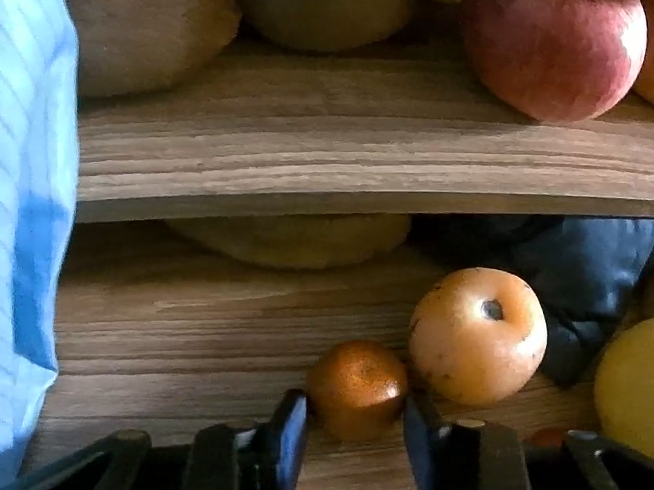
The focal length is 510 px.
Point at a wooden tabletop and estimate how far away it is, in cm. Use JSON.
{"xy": [185, 346], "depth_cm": 17.9}
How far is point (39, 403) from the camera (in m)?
0.156
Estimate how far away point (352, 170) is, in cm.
14.4
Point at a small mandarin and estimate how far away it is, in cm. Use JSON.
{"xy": [358, 389], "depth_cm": 14.7}
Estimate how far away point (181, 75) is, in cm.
13.8
